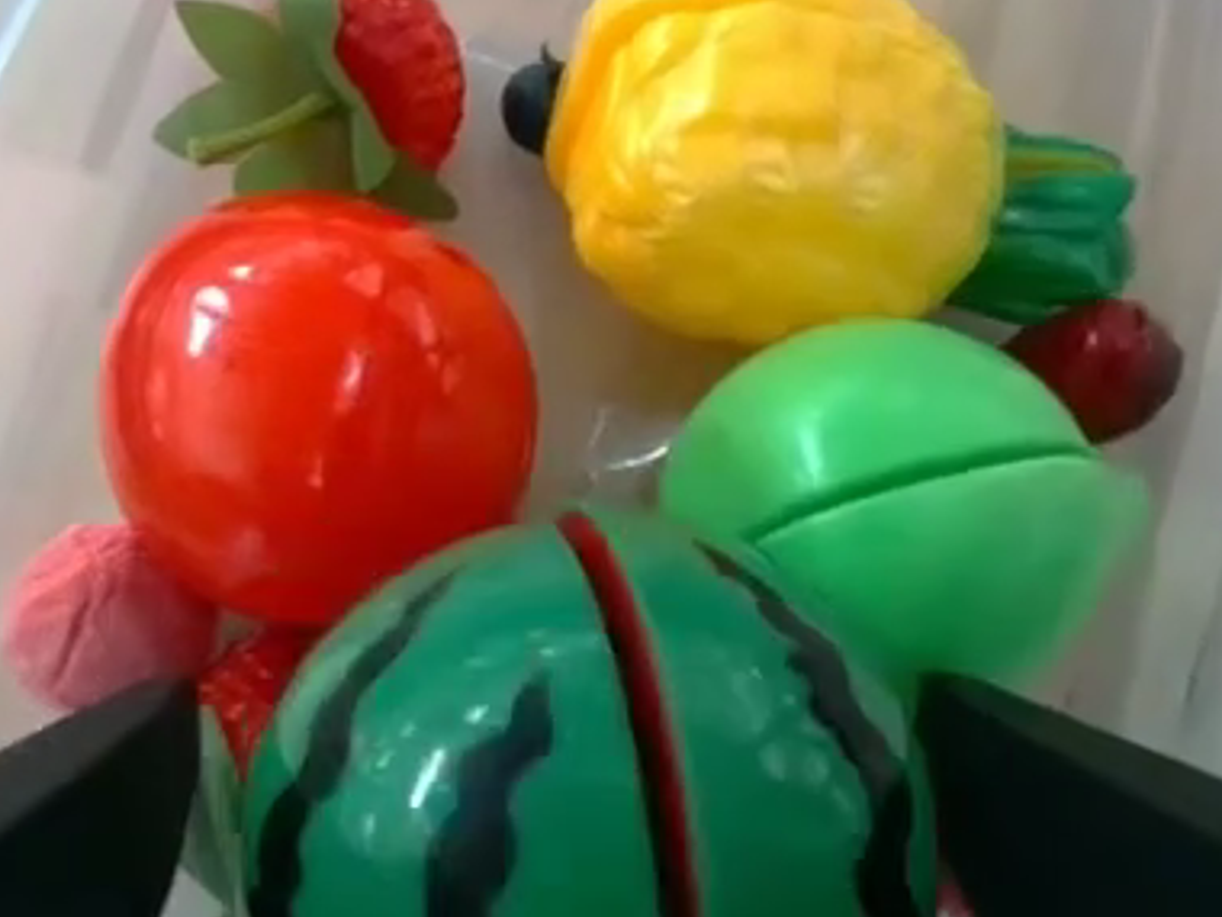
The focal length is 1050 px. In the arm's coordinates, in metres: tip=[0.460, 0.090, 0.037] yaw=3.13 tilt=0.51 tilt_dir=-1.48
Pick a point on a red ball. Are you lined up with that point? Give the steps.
Red ball: at (313, 394)
Where the gripper would land: (583, 728)
Offset right in the picture ≈ -0.029 m
Offset up in the picture ≈ 0.037 m
Picture right, in the arm's axes = (cos(yaw), sin(yaw)) = (cos(3.13), sin(3.13)) = (-1.000, 0.012)
Picture up, in the arm's axes = (-sin(yaw), cos(yaw)) = (-0.012, -1.000)
Move = offset right × picture right + offset up × picture up = -0.029 × (-1.000, 0.012) + 0.037 × (-0.012, -1.000) = (0.029, -0.037) m
New position = tip + move = (0.460, 0.090) + (0.029, -0.037) = (0.489, 0.053) m
Distance to move = √(0.029² + (-0.037)²) = 0.047 m
Lined up (within 0.02 m)? 0.047 ≥ 0.02, so no
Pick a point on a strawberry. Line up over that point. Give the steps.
Strawberry: at (384, 62)
Where the gripper would land: (583, 728)
Offset right in the picture ≈ -0.025 m
Offset up in the picture ≈ 0.091 m
Picture right, in the arm's axes = (cos(yaw), sin(yaw)) = (cos(3.13), sin(3.13)) = (-1.000, 0.012)
Picture up, in the arm's axes = (-sin(yaw), cos(yaw)) = (-0.012, -1.000)
Move = offset right × picture right + offset up × picture up = -0.025 × (-1.000, 0.012) + 0.091 × (-0.012, -1.000) = (0.024, -0.091) m
New position = tip + move = (0.460, 0.090) + (0.024, -0.091) = (0.484, -0.001) m
Distance to move = √(0.024² + (-0.091)²) = 0.094 m
Lined up before the move (within 0.02 m)? 0.094 ≥ 0.02, so no
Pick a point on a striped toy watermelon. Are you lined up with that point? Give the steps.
Striped toy watermelon: at (577, 828)
Where the gripper would land: (583, 728)
Offset right in the picture ≈ -0.001 m
Offset up in the picture ≈ -0.006 m
Picture right, in the arm's axes = (cos(yaw), sin(yaw)) = (cos(3.13), sin(3.13)) = (-1.000, 0.012)
Picture up, in the arm's axes = (-sin(yaw), cos(yaw)) = (-0.012, -1.000)
Move = offset right × picture right + offset up × picture up = -0.001 × (-1.000, 0.012) + (-0.006) × (-0.012, -1.000) = (0.001, 0.006) m
New position = tip + move = (0.460, 0.090) + (0.001, 0.006) = (0.461, 0.096) m
Distance to move = √(0.001² + 0.006²) = 0.006 m
Lined up (within 0.02 m)? 0.006 < 0.02, so yes
